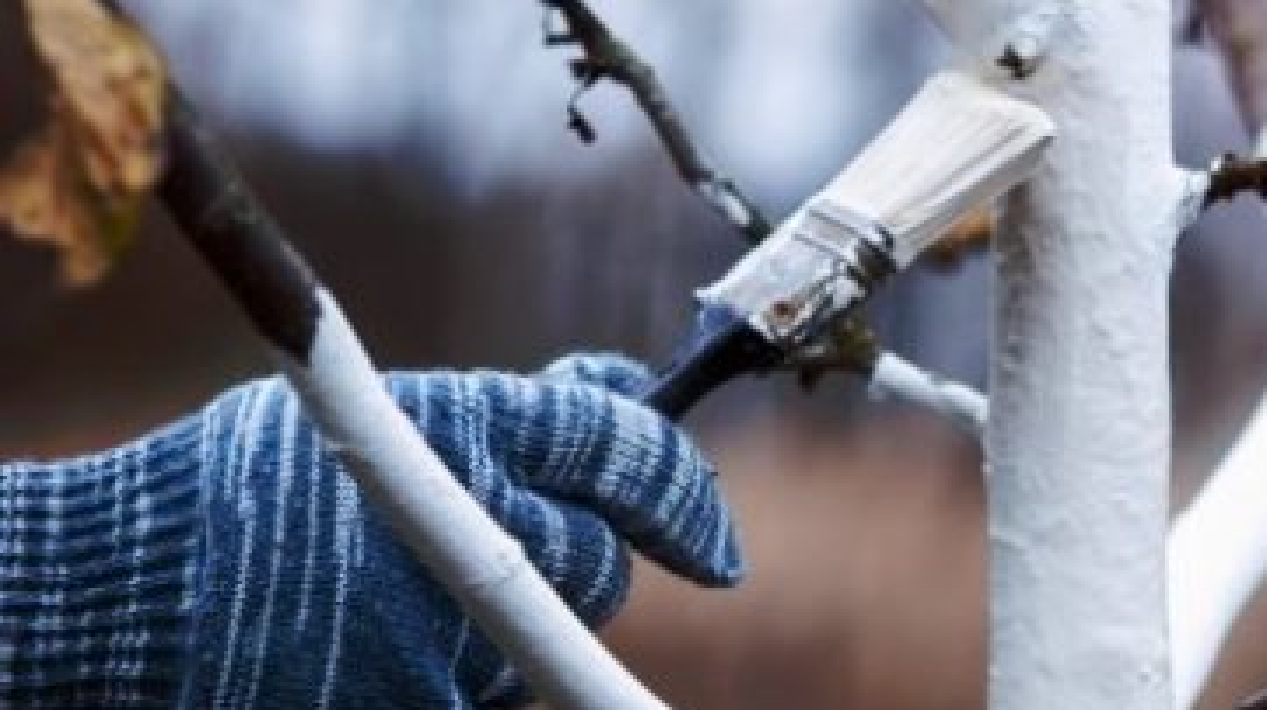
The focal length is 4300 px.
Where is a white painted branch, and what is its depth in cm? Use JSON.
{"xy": [600, 673], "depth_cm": 111.9}
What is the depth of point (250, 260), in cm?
104.2
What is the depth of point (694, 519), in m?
1.209
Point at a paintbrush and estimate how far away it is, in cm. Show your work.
Location: (859, 232)
Edge pixels: (649, 403), (1020, 99)
Apparent size = sqrt((1020 - 649)^2 + (403 - 99)^2) = 480 px
Real size ≈ 13.4 cm
Depth = focal length * real size / apparent size = 4300 * 13.4 / 480 = 120.0 cm
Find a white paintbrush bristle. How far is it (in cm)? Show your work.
Location: (943, 159)
Edge pixels: (855, 211), (1034, 106)
Apparent size = sqrt((1034 - 855)^2 + (211 - 106)^2) = 208 px
Real size ≈ 5.9 cm
Depth = focal length * real size / apparent size = 4300 * 5.9 / 208 = 122.0 cm
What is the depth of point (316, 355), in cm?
105.3
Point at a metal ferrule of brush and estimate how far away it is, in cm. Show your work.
Location: (806, 274)
Edge pixels: (733, 313), (890, 232)
Apparent size = sqrt((890 - 733)^2 + (313 - 232)^2) = 177 px
Real size ≈ 4.9 cm
Depth = focal length * real size / apparent size = 4300 * 4.9 / 177 = 119.0 cm
